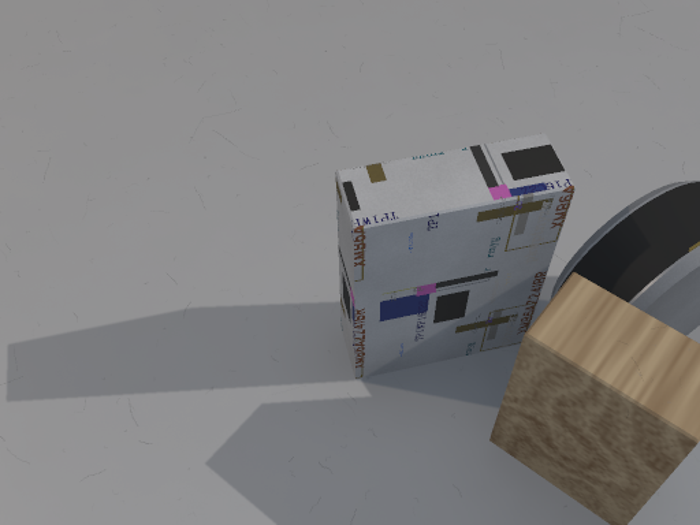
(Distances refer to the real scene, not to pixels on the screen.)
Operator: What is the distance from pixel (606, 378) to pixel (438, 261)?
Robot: 2.8 in
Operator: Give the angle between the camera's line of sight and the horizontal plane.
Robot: 54°
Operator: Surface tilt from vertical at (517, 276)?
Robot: 0°
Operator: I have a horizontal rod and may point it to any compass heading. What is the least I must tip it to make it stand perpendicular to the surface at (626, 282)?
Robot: 45°
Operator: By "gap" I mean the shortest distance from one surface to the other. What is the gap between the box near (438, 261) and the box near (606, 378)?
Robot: 0.8 in
